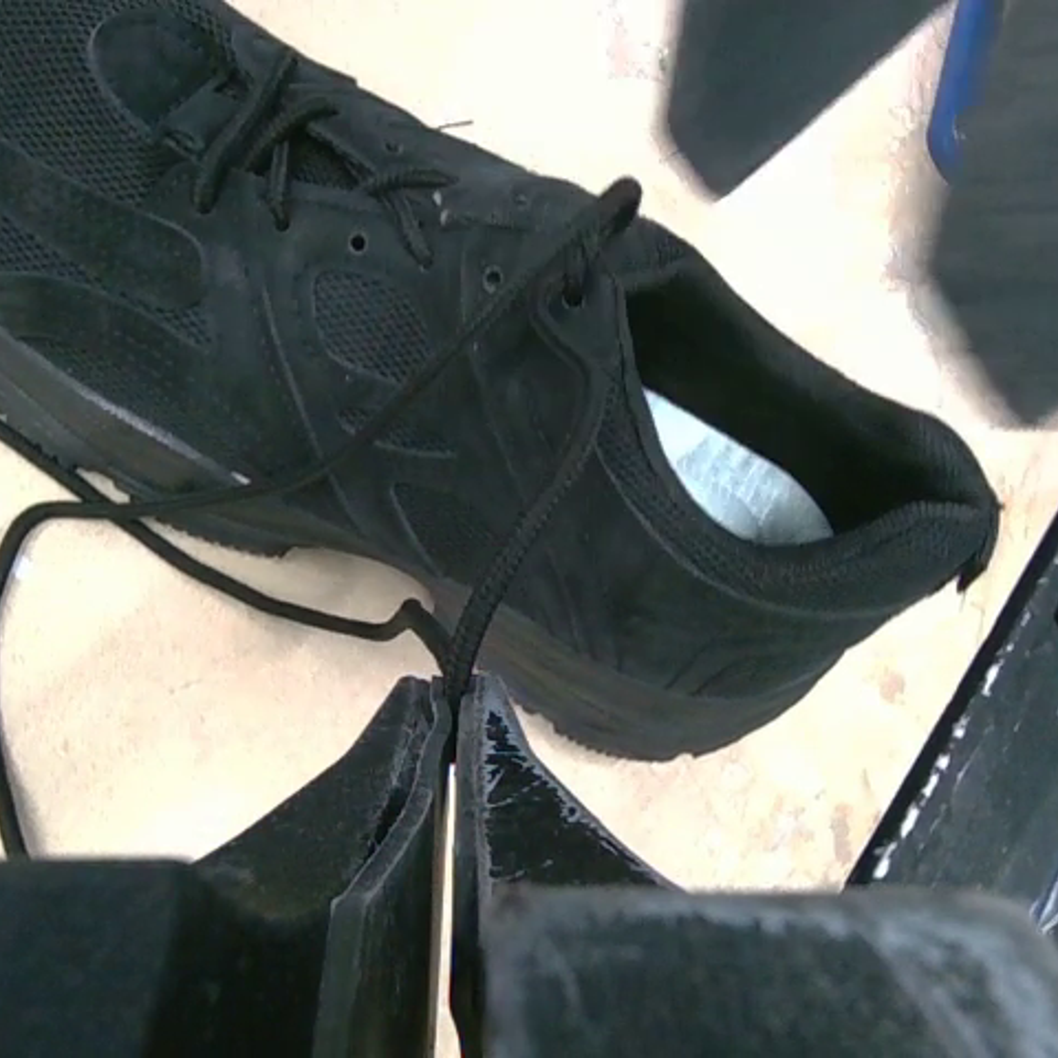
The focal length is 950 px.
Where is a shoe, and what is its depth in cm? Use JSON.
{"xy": [197, 243], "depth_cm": 18.4}
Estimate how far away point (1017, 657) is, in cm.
35.0
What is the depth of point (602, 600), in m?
0.199
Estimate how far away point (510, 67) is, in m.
0.317
